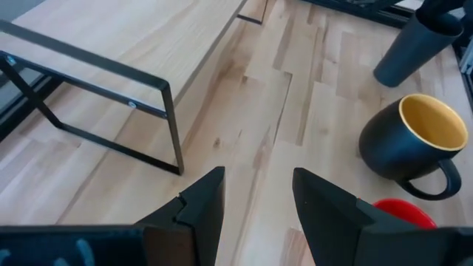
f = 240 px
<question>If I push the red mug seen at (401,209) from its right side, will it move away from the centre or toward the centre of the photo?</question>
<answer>toward the centre</answer>
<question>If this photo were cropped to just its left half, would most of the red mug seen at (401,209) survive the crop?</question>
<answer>no</answer>
